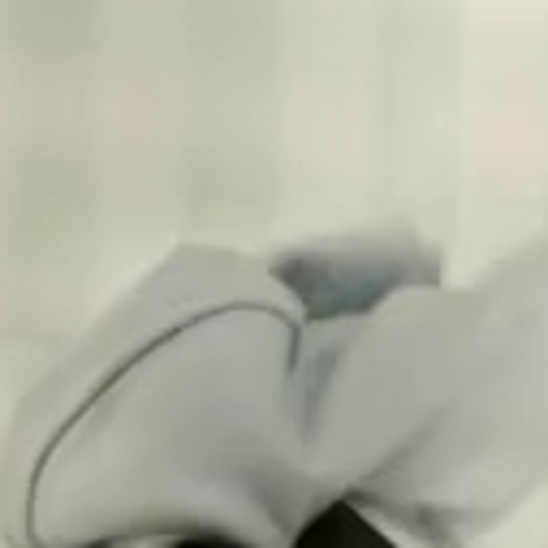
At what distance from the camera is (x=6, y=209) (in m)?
0.435

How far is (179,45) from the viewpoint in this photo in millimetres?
432

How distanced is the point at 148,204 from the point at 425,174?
0.121 meters

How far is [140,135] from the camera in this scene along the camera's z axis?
0.433m

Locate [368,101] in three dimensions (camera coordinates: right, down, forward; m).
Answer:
(0.041, -0.075, 0.431)

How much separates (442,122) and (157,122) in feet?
0.405

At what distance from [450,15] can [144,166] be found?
0.147 meters

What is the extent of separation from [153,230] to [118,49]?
80 millimetres

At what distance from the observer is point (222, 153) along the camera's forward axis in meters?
0.432

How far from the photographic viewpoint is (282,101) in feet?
1.416

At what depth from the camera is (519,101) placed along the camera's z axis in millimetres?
431

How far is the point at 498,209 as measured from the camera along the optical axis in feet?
1.428

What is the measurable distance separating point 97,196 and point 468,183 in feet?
0.531

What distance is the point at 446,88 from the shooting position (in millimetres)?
431

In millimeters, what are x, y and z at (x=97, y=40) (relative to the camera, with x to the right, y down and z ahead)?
(-77, -101, 433)

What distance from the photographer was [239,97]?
43.2cm

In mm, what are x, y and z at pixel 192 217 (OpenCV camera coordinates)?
(-36, -24, 432)

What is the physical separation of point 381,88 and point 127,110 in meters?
0.111
